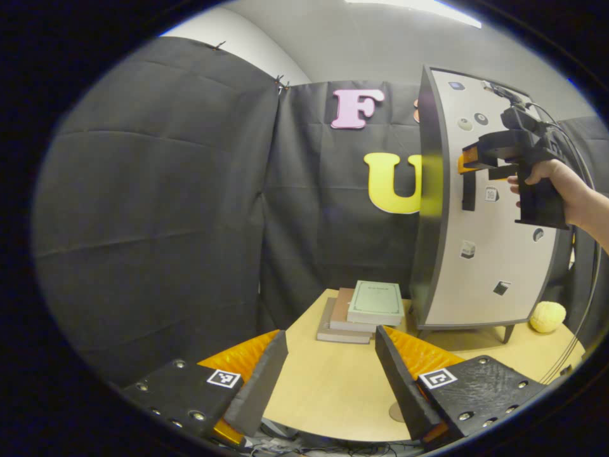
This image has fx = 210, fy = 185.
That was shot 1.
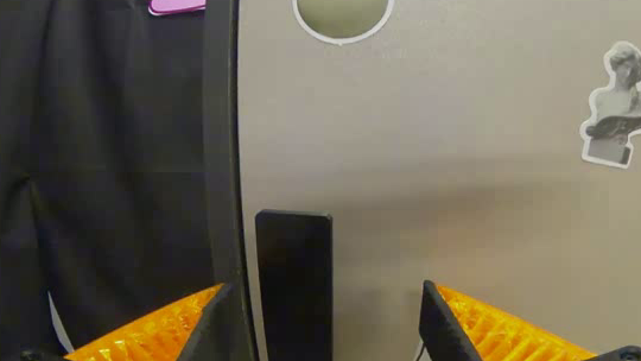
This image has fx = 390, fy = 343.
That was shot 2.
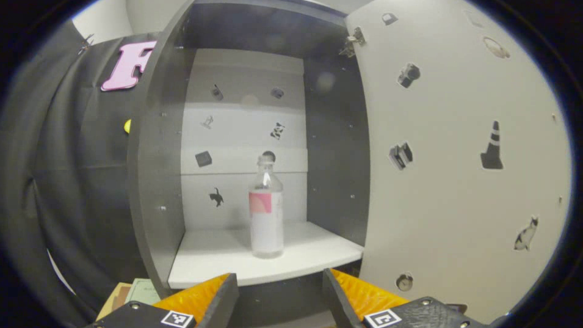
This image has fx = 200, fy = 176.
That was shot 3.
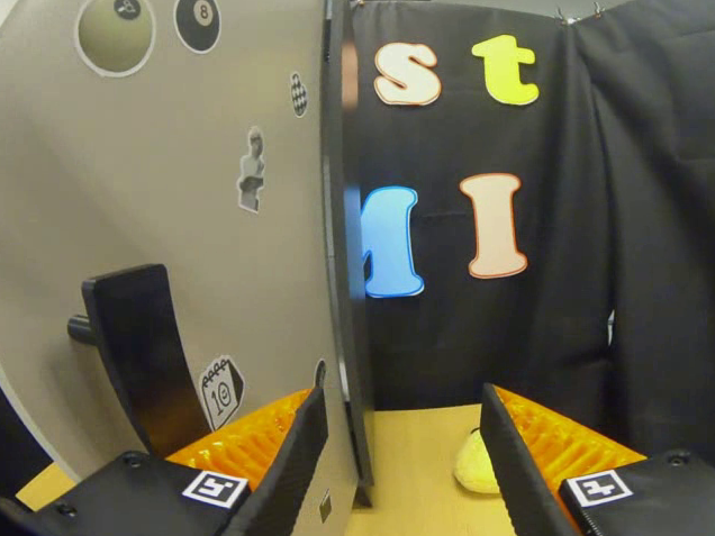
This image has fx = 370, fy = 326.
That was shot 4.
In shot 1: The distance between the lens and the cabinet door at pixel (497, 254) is 33 centimeters.
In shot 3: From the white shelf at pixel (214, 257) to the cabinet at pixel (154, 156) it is 23 centimeters.
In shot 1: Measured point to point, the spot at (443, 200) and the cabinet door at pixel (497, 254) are 23 centimeters apart.
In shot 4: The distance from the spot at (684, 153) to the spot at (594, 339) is 21 centimeters.
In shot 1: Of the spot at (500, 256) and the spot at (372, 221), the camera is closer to the spot at (500, 256).
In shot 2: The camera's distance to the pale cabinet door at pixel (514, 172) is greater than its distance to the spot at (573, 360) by 7 centimeters.
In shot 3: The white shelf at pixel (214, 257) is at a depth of 30 centimeters.
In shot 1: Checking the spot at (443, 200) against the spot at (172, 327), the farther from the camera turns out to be the spot at (172, 327).
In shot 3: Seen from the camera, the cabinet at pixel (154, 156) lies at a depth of 24 centimeters.
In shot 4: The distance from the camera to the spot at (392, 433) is 27 centimeters.
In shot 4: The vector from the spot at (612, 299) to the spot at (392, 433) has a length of 23 centimeters.
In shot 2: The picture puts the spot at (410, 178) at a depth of 16 centimeters.
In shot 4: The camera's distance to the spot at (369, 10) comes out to 28 centimeters.
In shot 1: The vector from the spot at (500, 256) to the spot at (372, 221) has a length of 62 centimeters.
